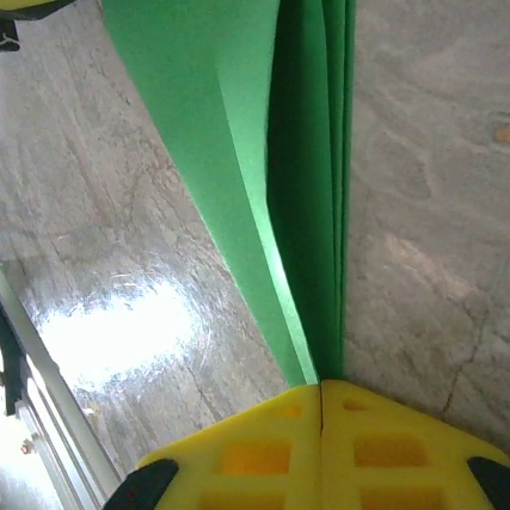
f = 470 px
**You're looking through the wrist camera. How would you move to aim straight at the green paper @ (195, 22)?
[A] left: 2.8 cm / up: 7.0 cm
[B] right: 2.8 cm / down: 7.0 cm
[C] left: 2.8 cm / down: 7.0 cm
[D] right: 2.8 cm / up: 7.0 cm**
[A] left: 2.8 cm / up: 7.0 cm

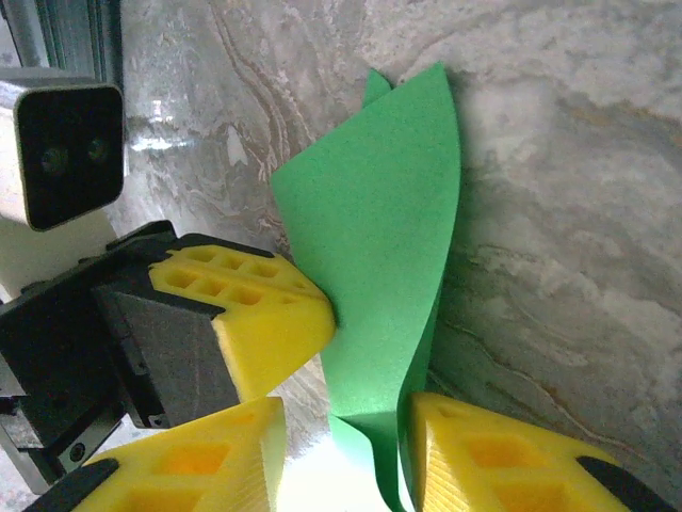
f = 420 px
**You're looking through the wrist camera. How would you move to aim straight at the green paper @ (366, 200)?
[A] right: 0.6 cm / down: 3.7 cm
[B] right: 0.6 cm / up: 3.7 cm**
[B] right: 0.6 cm / up: 3.7 cm

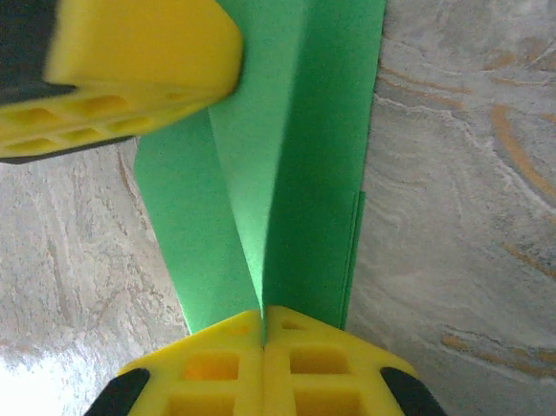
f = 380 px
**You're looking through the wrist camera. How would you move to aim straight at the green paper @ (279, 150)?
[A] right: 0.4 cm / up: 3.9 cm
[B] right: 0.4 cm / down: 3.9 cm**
[A] right: 0.4 cm / up: 3.9 cm

